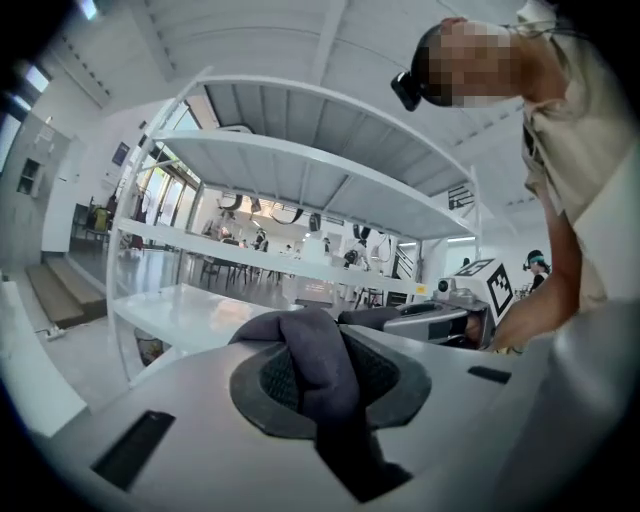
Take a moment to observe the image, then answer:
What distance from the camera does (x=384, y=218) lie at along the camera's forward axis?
1.044 meters

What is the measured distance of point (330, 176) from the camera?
661mm

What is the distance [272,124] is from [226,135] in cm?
57.2

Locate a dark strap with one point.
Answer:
(314, 386)

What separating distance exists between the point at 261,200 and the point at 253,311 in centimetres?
80.0

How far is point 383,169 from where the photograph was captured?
1.096m

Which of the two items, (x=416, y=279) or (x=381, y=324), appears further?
(x=416, y=279)

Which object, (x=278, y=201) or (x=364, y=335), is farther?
(x=278, y=201)

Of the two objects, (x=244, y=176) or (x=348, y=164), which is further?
(x=244, y=176)

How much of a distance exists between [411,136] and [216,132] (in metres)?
0.990

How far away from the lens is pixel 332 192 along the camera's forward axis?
831mm

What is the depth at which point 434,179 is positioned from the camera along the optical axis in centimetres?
100.3

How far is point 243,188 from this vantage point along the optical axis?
974 mm

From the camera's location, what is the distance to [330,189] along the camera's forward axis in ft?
2.628

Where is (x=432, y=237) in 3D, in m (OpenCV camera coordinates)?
(0.938, -0.136, 1.133)

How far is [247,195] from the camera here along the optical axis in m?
1.018

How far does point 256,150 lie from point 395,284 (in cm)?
79.2

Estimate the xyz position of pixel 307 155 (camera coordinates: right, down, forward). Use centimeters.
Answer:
(-6.0, -36.6, 50.5)
